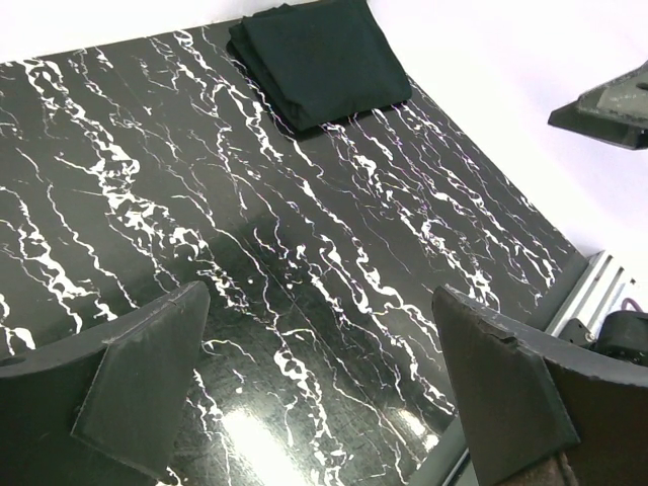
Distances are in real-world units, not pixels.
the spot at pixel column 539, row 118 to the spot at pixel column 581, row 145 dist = 8.7 centimeters
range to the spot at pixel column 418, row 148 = 70.3 centimeters
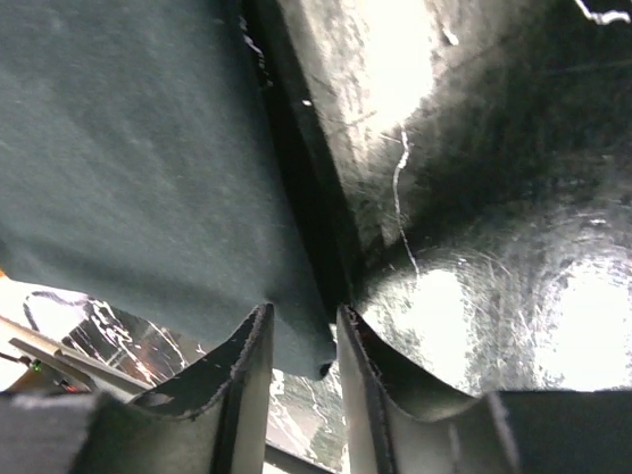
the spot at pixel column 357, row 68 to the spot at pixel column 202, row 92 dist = 4.0 centimeters
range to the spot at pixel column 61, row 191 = 19.3 centimeters
